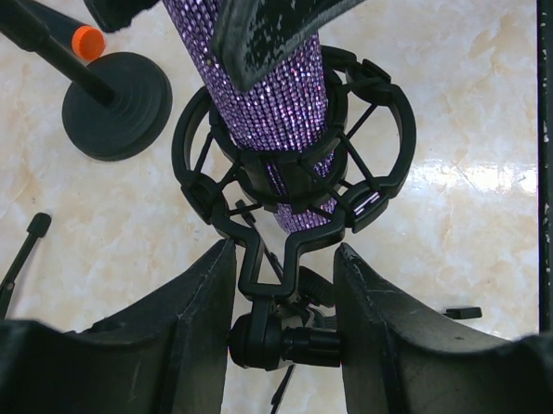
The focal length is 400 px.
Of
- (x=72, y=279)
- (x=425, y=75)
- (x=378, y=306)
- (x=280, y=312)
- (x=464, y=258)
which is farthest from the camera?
(x=72, y=279)

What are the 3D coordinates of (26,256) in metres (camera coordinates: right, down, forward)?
(-0.224, 0.045, 0.362)

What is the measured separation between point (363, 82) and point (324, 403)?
0.234 m

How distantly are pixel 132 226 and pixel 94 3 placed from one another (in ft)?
0.911

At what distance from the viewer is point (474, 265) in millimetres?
293

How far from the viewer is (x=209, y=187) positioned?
0.164 m

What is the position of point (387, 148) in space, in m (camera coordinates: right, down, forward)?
(0.091, -0.048, 0.327)

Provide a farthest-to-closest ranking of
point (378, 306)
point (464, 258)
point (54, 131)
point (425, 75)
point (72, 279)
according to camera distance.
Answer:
point (54, 131), point (72, 279), point (425, 75), point (464, 258), point (378, 306)

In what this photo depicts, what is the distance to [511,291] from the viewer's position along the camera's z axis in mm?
283

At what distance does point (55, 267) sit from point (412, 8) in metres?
0.396

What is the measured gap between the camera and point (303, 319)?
14.7 cm

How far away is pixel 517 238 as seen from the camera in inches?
11.44

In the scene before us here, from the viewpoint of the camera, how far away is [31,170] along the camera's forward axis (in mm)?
396

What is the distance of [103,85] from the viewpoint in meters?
0.357

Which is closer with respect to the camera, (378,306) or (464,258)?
(378,306)

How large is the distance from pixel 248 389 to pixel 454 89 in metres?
0.290

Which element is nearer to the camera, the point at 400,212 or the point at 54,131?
the point at 400,212

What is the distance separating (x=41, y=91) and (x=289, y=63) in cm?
40.0

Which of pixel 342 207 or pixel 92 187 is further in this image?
pixel 92 187

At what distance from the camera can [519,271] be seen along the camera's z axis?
0.936 feet

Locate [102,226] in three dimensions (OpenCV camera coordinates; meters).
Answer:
(-0.157, 0.017, 0.364)

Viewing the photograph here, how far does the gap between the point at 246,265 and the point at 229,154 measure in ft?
0.150

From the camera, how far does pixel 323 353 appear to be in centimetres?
11.8
